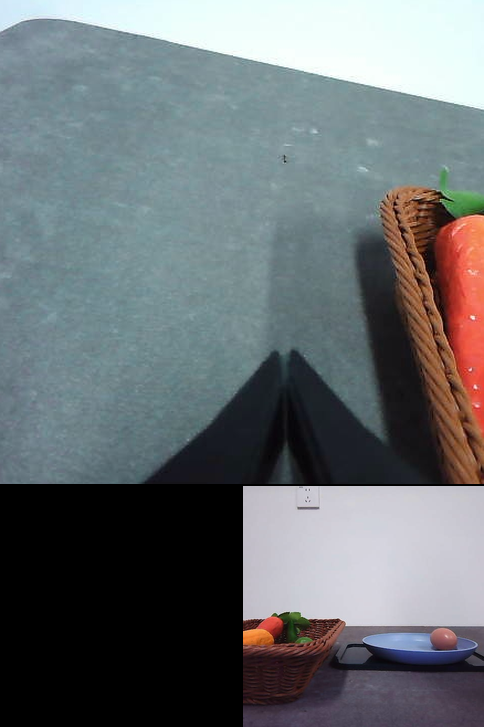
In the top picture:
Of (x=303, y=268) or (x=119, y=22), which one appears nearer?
(x=303, y=268)

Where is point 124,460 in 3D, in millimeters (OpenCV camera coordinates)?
(-49, 92, 219)

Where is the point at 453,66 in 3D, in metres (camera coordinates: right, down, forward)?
(0.295, -0.245, 0.681)

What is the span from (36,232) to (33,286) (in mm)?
51

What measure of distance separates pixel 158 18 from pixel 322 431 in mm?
699

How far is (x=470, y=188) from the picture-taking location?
48.9cm

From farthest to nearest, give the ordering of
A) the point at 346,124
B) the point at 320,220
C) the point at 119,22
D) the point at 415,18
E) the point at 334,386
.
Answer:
the point at 119,22 > the point at 415,18 > the point at 346,124 > the point at 320,220 > the point at 334,386

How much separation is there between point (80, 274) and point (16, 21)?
1.817 feet

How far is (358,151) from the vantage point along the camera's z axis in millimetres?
517

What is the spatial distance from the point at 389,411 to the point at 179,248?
6.63 inches

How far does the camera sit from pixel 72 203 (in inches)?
14.34

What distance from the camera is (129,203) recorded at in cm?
37.4

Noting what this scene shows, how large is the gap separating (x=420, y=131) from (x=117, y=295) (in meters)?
0.45

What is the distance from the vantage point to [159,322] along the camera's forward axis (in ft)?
0.94

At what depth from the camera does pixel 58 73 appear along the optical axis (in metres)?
0.55

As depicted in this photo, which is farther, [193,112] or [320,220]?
[193,112]

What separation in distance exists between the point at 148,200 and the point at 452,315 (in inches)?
9.03

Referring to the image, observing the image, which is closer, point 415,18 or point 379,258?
point 379,258

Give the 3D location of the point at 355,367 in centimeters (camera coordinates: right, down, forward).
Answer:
(6.3, 7.1, 27.7)

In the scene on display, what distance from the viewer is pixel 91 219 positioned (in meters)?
0.35

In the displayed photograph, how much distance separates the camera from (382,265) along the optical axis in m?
0.36

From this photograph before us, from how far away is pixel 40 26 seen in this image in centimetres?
67.0

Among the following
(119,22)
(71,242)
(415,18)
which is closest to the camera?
(71,242)
